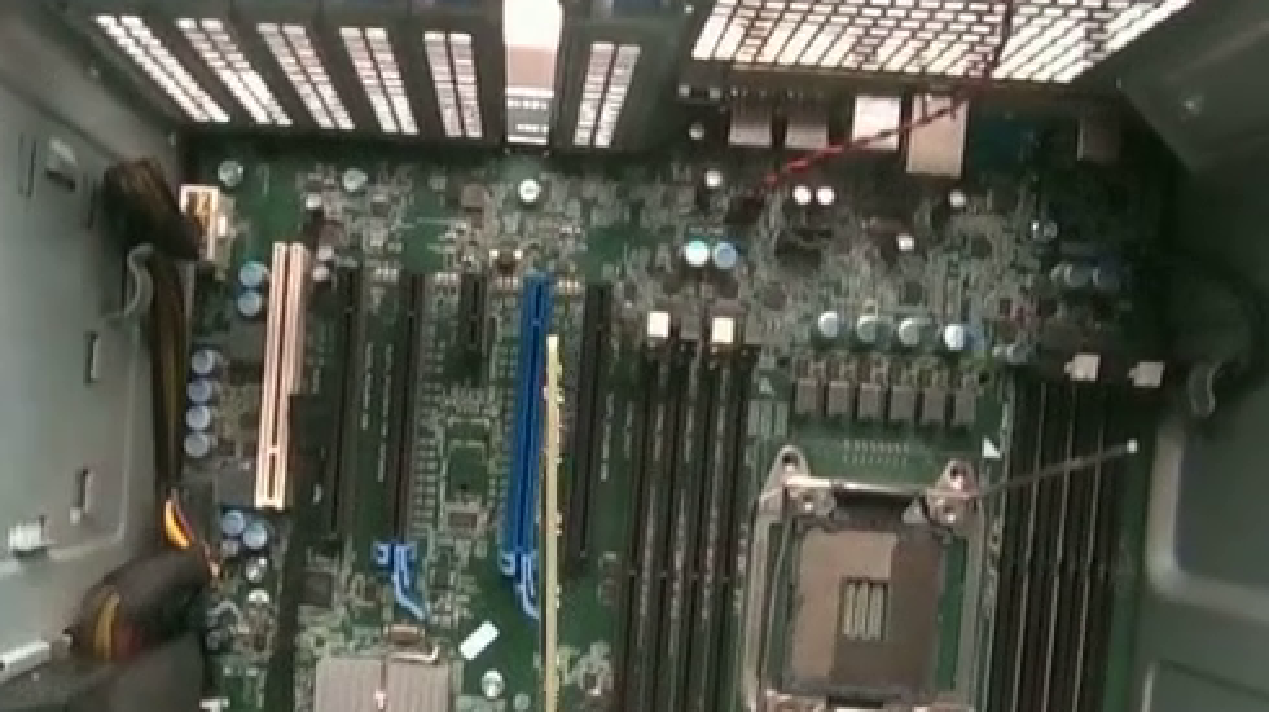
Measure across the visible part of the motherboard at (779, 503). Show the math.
Actual size ≈ 31.7 cm
Edge pixels: (191, 488), (1138, 513)
Apparent size = √((1138 − 191)² + (513 − 488)²) = 947 px
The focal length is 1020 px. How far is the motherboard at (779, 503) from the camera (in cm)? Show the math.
Distance from the camera = focal length × actual size / apparent size = 1020 × 31.7 / 947 = 34.1 cm
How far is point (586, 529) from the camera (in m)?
0.34
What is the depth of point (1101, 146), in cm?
31.3
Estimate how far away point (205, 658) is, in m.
0.35
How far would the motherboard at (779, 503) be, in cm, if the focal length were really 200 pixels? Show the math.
Distance from the camera = focal length × actual size / apparent size = 200 × 31.7 / 947 = 6.7 cm
